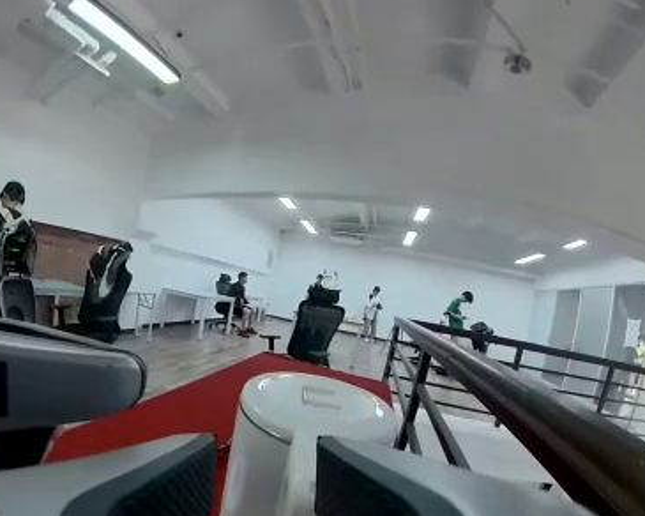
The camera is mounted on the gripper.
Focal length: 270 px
Input: How much extra distance from the camera does pixel (417, 288) have compared with pixel (73, 113)? Measure in feet. Use a full sentence.
Output: The additional distance from the camera to pixel (417, 288), beyond pixel (73, 113), is 11.7ft.
Input: Which object has the greater depth, pixel (394, 103) or pixel (241, 433)? Use a full sentence.
Output: Between pixel (241, 433) and pixel (394, 103), the one that lies farther from the camera is pixel (394, 103).
Input: how far away is pixel (359, 179) from the camera in this shot
Measure in feet. Use a full sentence.
Output: From where the picture was taken, pixel (359, 179) is about 8.6ft away.
Input: What is the Euclidean distance between pixel (465, 204) and pixel (417, 288)? Measure in feet. Use a full sentence.
Output: Pixel (465, 204) and pixel (417, 288) sit about 11.1ft from each other.
Input: Do you think pixel (235, 216) or pixel (465, 204) is closer to the camera? Use a full sentence.
Output: From the camera's viewpoint, the closer of pixel (235, 216) and pixel (465, 204) is pixel (465, 204).
